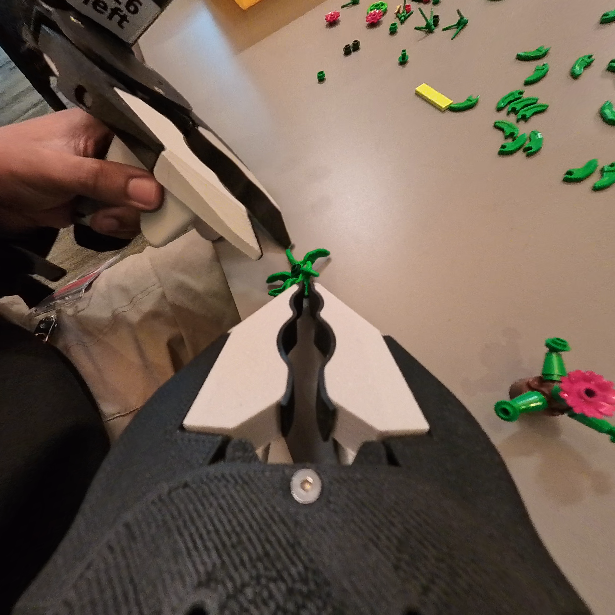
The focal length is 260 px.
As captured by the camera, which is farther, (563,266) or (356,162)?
(356,162)

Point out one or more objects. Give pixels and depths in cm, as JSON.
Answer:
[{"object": "pink flower", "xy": [590, 393], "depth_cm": 8.6}, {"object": "yellow tile", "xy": [432, 96], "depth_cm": 19.1}]

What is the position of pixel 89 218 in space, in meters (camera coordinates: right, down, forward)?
(-0.144, -0.059, 0.170)

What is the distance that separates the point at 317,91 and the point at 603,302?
0.257 metres

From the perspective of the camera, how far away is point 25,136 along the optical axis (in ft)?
0.473

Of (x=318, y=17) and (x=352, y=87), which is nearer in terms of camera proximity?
(x=352, y=87)

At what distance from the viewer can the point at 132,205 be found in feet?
0.473

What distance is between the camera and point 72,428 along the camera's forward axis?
18.3 cm

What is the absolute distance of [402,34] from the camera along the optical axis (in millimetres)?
230

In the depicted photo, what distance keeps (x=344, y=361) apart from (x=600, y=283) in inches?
5.58

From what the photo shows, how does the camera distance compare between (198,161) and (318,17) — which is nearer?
(198,161)

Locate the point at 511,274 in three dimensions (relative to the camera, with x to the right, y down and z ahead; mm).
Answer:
(109, -18, 139)

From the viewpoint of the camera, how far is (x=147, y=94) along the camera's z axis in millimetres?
147

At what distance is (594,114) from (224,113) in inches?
11.25

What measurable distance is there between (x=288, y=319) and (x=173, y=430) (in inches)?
2.06

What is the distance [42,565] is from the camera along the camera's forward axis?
5.76 inches

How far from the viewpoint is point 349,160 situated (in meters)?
0.195

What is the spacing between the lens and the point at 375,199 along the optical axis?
0.580 feet
